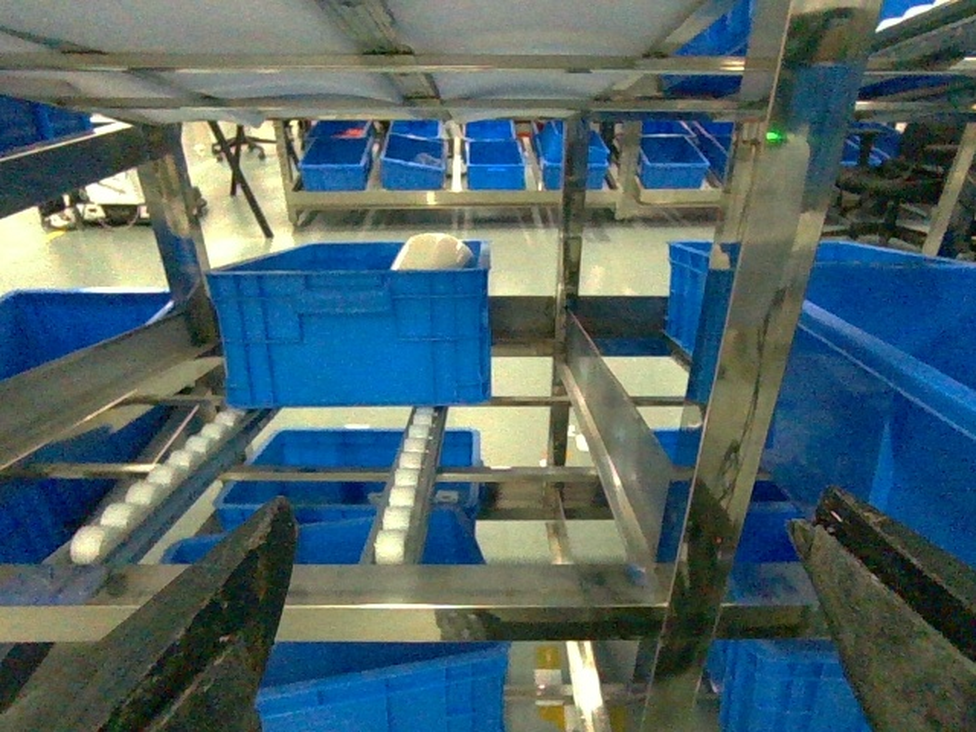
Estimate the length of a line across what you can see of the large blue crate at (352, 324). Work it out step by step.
Real size ~ 30.0 cm
Edge pixels: (221, 327), (486, 322)
Apparent size = sqrt((486 - 221)**2 + (327 - 322)**2) = 265 px
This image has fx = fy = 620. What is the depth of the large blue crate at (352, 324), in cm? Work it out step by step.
Depth = focal length * real size / apparent size = 620 * 30.0 / 265 = 70.2 cm
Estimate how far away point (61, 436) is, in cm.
73.0
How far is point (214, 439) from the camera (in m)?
0.672
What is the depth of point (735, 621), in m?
0.431
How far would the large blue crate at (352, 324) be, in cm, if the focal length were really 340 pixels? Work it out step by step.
Depth = focal length * real size / apparent size = 340 * 30.0 / 265 = 38.5 cm
